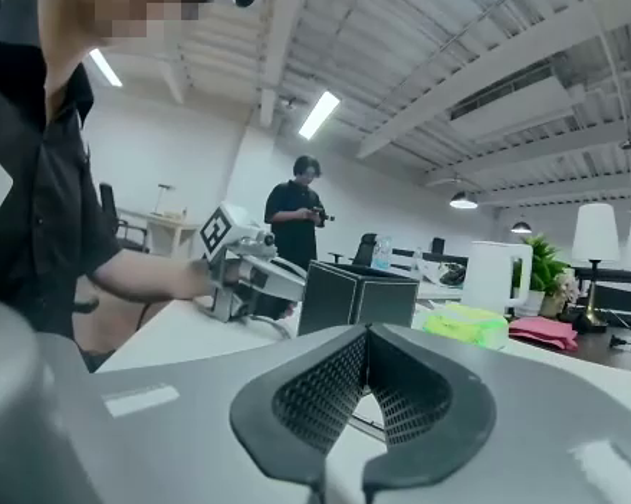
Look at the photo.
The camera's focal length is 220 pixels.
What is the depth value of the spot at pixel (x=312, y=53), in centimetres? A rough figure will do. 210 cm
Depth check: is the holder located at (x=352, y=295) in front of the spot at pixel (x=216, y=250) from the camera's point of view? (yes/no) yes
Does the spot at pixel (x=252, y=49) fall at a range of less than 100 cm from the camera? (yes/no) no
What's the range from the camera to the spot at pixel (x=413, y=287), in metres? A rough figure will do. 0.21 m
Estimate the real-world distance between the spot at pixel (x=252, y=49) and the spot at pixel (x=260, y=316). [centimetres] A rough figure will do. 344 cm
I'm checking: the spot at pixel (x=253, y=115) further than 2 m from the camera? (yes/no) yes
